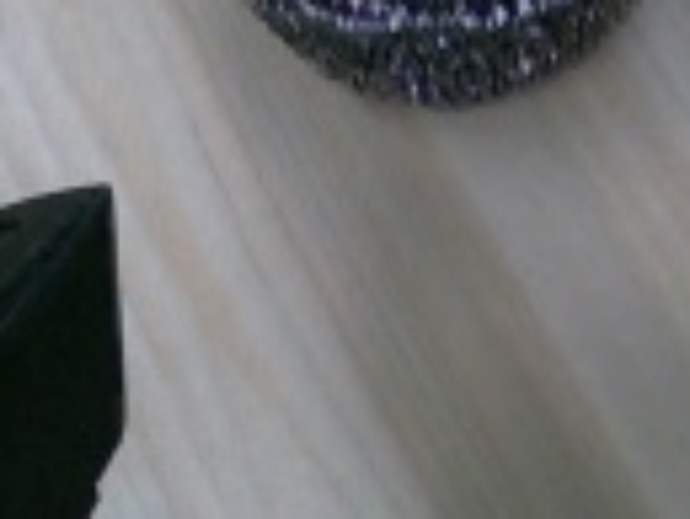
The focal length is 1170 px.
distance camera to the surface at (435, 131) ... 0.16m
the surface at (617, 184) depth value ... 0.15m
the surface at (179, 45) distance from lens ... 0.16m
